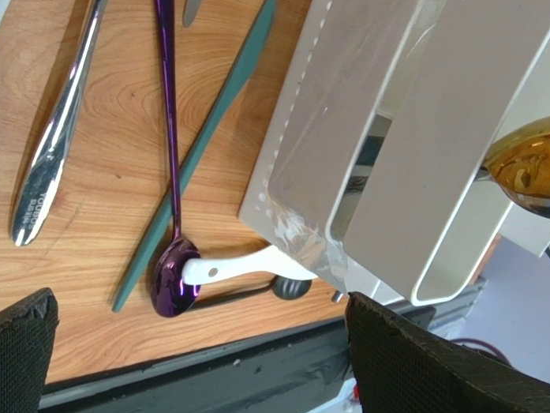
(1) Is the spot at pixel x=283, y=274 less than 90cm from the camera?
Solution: Yes
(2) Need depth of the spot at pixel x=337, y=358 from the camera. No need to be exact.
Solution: The camera is 57cm from the spot at pixel x=337, y=358.
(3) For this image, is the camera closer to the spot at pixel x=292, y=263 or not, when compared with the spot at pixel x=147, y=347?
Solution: No
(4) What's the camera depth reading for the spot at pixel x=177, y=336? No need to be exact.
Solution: 34cm.
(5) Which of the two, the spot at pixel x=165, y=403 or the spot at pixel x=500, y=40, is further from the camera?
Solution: That's the spot at pixel x=165, y=403.
